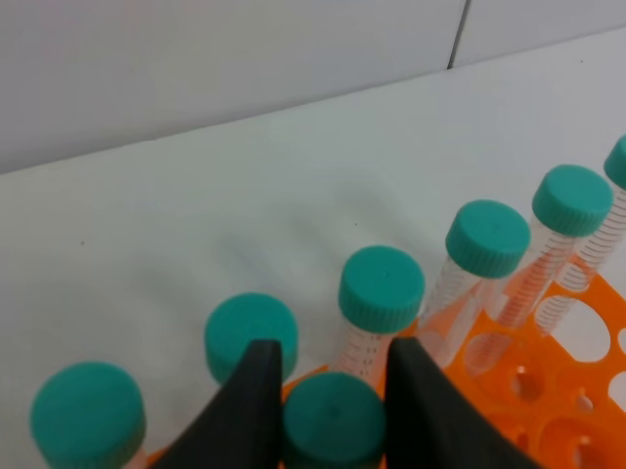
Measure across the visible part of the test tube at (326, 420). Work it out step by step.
Real span ≈ 1.9 cm
Edges: (283, 420), (385, 420)
Span in the image = 385 - 283 = 102 px
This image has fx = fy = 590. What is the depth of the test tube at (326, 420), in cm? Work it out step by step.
Distance from the camera = focal length · real span / span in the image = 590 · 1.9 / 102 = 11.0 cm
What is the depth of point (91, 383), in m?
0.109
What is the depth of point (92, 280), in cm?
27.7
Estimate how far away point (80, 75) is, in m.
0.319
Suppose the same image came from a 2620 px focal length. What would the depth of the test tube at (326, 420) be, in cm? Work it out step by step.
Distance from the camera = focal length · real span / span in the image = 2620 · 1.9 / 102 = 48.8 cm
